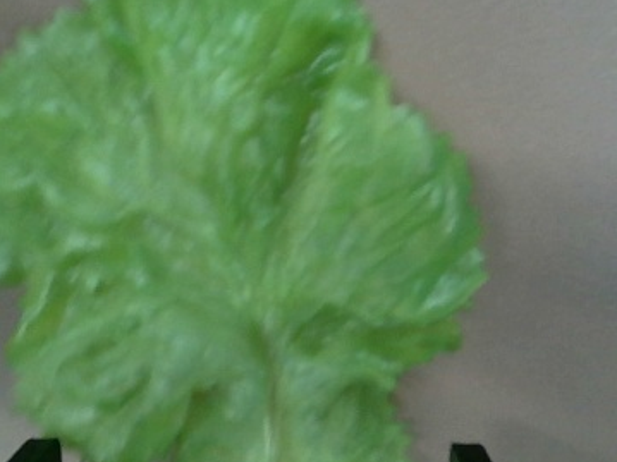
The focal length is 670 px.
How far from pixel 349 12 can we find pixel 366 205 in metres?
0.041

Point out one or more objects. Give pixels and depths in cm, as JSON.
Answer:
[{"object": "leaf", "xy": [224, 265], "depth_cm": 15.2}]

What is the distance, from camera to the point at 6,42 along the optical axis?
15.2 centimetres

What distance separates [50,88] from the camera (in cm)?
14.8

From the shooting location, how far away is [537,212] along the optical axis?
155 mm

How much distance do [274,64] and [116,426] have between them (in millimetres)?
87

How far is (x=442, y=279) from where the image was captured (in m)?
0.143

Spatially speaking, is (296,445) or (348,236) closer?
(348,236)

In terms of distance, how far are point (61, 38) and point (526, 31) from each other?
0.102 m

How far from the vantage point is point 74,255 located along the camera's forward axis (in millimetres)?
155

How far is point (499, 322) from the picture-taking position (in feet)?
0.539

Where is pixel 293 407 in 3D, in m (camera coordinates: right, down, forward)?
(-0.004, 0.043, 0.162)

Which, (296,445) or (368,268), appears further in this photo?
(296,445)

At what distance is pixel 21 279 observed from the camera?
161 millimetres

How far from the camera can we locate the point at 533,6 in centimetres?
14.1

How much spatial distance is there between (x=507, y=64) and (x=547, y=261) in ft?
0.157

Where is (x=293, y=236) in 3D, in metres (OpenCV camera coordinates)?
(-0.003, 0.001, 0.147)
